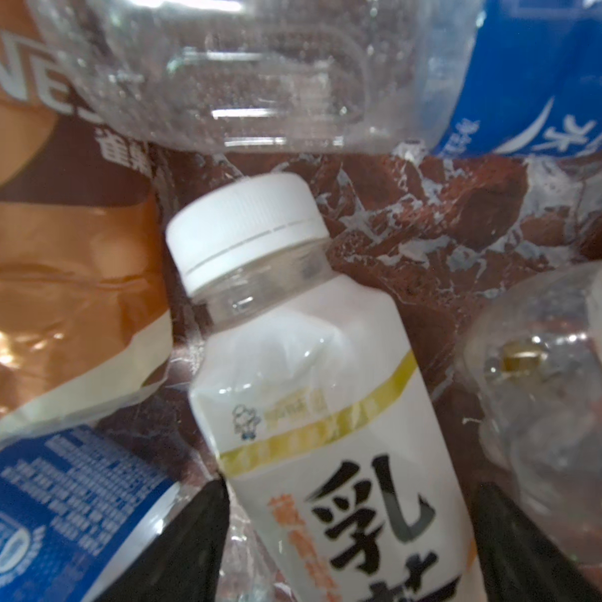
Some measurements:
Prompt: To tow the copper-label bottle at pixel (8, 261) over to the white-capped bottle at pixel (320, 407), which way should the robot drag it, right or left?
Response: right

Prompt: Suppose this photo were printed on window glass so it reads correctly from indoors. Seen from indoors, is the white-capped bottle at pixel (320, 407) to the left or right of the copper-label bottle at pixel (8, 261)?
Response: right

